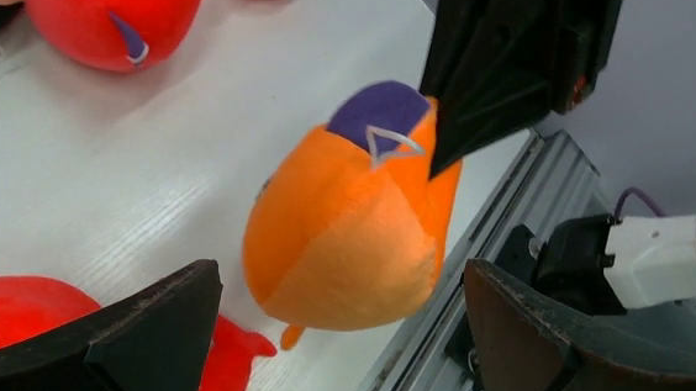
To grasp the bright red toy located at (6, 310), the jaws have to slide left.
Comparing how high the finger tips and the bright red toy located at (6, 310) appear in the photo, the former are higher.
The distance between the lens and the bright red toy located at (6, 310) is 22.9cm.
